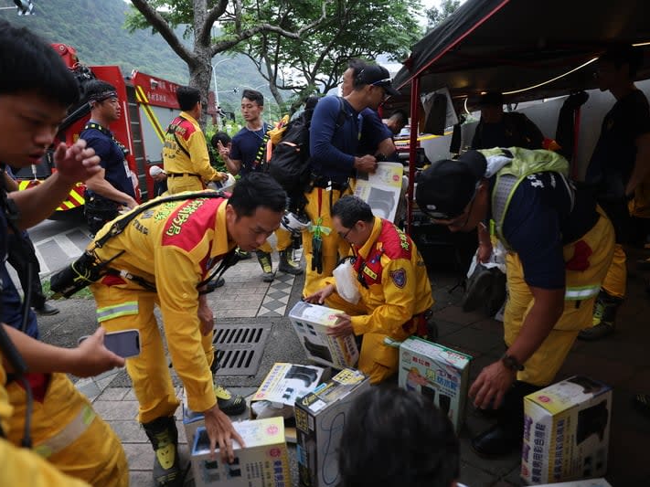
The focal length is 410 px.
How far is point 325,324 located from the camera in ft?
8.47

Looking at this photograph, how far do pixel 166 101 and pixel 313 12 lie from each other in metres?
7.51

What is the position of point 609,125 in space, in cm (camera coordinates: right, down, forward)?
(217, -90, 318)

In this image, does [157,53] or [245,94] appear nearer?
[245,94]

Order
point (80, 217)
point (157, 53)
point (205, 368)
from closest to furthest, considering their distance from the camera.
point (205, 368)
point (80, 217)
point (157, 53)

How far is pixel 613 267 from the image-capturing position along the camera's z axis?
3327mm

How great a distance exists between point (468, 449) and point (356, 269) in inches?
51.0

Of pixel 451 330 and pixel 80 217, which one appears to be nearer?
pixel 451 330

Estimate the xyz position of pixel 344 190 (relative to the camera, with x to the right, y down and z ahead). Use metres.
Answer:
(0.16, -0.45, 3.48)

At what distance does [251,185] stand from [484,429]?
189cm

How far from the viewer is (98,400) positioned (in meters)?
2.76

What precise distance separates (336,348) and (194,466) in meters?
1.16

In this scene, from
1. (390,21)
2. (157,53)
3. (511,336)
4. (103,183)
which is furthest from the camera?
(157,53)

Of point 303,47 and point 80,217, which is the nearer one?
point 80,217

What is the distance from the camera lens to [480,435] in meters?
2.21

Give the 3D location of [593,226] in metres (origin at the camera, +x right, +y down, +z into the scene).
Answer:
(1.37, -0.09, 2.12)

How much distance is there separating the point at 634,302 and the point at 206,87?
9493 millimetres

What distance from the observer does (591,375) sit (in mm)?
2832

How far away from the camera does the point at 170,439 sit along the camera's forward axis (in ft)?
6.83

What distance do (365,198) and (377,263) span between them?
0.93 m

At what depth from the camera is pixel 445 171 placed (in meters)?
1.83

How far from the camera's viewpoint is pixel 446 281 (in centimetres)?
460

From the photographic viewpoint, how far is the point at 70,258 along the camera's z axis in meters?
6.44
